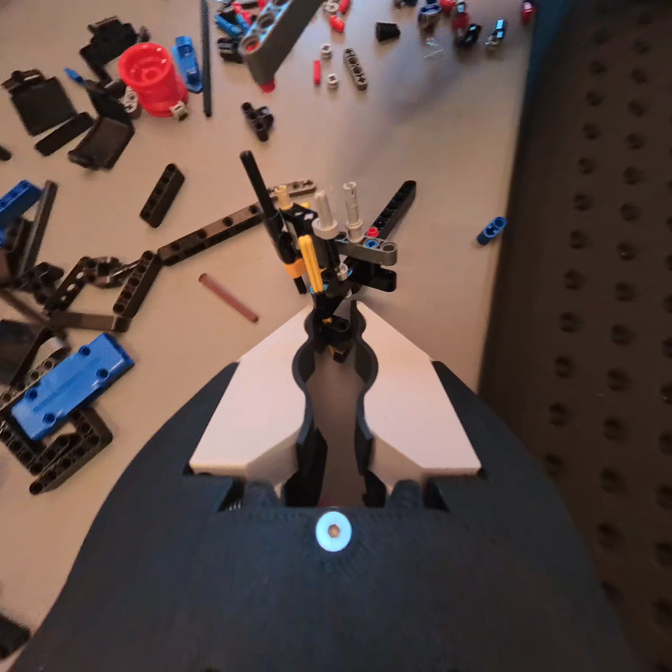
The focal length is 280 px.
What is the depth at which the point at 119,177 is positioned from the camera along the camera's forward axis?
0.17m

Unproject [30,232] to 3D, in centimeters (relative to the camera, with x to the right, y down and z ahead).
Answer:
(-17.7, -6.0, 16.3)

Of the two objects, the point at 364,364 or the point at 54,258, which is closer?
the point at 364,364

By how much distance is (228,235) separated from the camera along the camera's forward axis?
6.40 inches

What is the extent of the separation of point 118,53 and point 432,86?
0.692 ft

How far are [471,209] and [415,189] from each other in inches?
1.39

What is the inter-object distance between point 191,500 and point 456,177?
200 mm

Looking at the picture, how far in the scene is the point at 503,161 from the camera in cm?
17.2

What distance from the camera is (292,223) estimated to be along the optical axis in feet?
0.39

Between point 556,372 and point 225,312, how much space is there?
0.550 ft

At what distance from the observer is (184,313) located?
6.21 inches

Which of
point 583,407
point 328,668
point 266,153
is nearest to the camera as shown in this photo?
point 328,668

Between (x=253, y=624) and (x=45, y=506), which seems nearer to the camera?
(x=253, y=624)

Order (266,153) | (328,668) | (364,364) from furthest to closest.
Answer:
1. (266,153)
2. (364,364)
3. (328,668)

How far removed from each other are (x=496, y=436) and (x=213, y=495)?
0.218 ft

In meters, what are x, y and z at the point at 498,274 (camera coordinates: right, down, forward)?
(0.089, -0.033, 0.154)

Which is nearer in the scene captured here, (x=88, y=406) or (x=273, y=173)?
(x=88, y=406)

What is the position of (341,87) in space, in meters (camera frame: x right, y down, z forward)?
(0.004, -0.162, 0.184)

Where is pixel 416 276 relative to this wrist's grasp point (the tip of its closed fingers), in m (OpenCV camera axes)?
(0.045, -0.018, 0.008)

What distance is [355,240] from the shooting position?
0.12 metres

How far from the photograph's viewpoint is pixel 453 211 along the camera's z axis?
16.7 cm

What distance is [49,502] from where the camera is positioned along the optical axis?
0.460 feet

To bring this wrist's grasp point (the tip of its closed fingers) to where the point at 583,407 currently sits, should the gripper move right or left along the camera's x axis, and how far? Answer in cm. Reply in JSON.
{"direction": "right", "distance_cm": 11.0}

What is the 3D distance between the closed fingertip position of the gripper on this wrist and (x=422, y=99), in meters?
0.15

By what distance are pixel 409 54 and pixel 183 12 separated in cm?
16.1

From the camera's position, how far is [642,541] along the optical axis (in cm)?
11.5

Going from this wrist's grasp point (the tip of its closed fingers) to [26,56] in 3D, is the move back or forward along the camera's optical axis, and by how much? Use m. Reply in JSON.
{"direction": "forward", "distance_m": 0.040}
